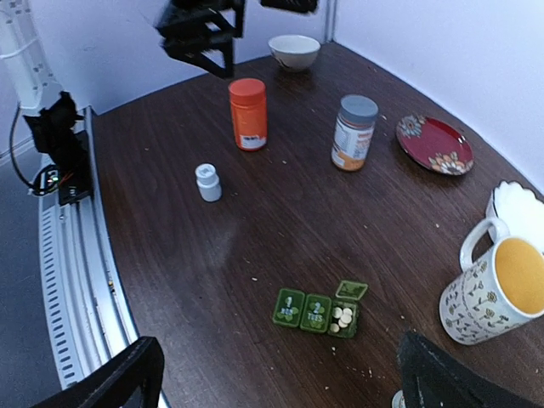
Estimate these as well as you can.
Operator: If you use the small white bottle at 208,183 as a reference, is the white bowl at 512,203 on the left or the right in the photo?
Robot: right
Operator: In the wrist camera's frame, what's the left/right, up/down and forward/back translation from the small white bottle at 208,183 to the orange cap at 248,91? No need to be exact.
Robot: right by 5 cm / up by 13 cm / forward by 1 cm
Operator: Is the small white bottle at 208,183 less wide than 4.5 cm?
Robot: yep
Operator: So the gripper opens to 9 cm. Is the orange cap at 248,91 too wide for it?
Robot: nope
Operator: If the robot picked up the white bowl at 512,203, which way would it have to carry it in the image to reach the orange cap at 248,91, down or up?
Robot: up
